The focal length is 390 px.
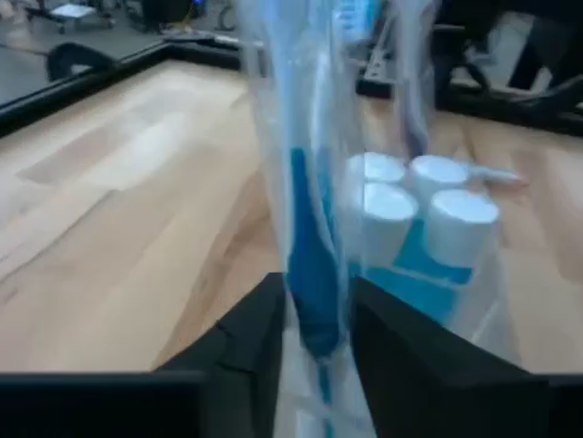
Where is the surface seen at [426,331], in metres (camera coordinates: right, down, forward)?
(0.025, 0.021, 0.073)

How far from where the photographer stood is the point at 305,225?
0.321 ft

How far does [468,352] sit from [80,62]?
20.63 inches

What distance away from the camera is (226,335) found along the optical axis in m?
0.071

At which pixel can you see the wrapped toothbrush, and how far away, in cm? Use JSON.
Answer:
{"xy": [316, 310], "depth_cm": 10.1}

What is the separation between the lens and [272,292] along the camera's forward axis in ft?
0.304

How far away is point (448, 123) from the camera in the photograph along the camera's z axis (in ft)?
1.730

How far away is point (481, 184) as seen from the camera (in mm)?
403

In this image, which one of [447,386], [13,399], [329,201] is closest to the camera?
[13,399]

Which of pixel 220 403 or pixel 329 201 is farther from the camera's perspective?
pixel 329 201

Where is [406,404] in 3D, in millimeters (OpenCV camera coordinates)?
(20, 32, 68)

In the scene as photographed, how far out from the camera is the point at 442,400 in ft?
0.185

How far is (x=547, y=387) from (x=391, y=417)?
0.043 meters

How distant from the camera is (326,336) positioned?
0.102 meters

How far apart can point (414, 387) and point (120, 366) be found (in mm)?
179

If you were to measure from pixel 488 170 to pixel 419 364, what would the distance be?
40.4cm

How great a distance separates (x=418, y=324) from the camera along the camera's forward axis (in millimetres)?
76

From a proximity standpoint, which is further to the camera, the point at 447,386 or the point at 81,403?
the point at 447,386
